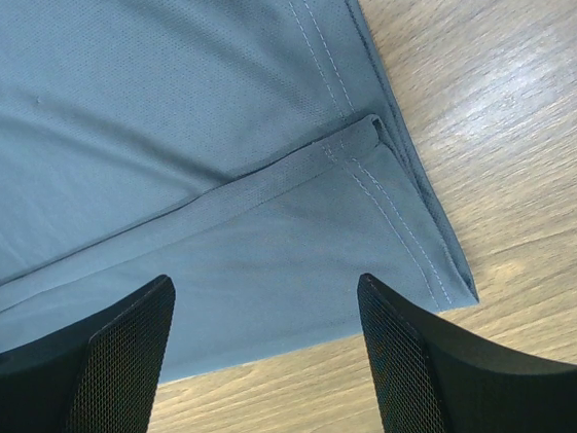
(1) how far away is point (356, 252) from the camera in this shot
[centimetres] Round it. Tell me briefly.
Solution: The z-distance from the camera to point (356, 252) is 22cm.
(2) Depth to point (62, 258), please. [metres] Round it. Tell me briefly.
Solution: The estimated depth of point (62, 258) from the camera is 0.26m.
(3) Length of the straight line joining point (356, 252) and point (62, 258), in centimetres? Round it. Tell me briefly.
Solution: The distance from point (356, 252) to point (62, 258) is 19cm.
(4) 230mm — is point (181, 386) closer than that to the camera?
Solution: no
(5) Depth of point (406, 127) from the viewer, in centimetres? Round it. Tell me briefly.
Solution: In this image, the depth of point (406, 127) is roughly 19cm.
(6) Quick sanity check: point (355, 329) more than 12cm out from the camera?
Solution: yes
